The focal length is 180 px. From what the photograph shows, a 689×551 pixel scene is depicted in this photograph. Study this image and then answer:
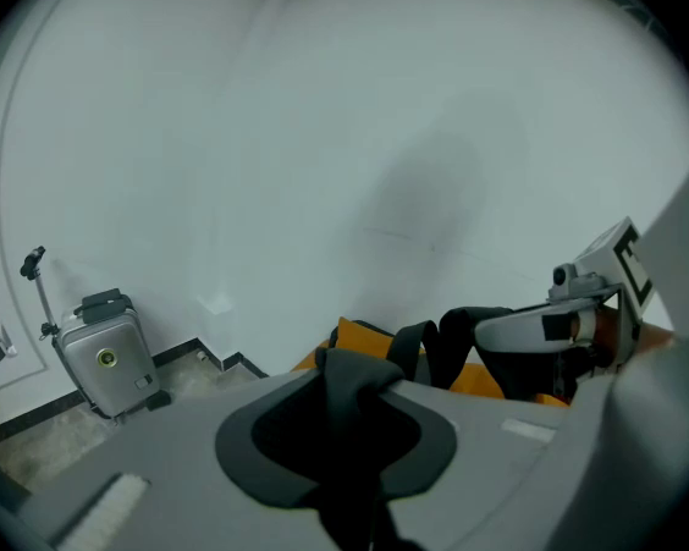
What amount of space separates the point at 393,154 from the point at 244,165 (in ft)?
2.06

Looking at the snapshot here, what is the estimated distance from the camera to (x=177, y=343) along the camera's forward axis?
84.6 centimetres

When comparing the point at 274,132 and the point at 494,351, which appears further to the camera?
the point at 274,132

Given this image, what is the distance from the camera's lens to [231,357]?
97.4cm

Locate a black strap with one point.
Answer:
(363, 528)

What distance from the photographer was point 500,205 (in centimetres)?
39.1

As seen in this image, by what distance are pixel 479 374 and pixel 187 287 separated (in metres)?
1.30

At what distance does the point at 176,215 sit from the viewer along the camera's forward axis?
2.220 feet

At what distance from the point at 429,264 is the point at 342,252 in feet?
0.87

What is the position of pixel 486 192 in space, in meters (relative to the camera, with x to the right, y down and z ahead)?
(0.374, -0.220, 0.398)

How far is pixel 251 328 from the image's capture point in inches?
34.57

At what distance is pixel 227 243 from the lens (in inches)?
32.29

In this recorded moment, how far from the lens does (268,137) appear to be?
2.009 feet

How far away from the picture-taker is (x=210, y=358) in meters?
0.96

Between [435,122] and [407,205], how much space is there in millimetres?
261

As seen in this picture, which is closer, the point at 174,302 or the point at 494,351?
the point at 494,351

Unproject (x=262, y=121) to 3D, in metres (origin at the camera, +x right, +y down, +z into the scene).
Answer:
(-0.339, -0.654, 0.608)

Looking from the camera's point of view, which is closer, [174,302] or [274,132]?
[274,132]
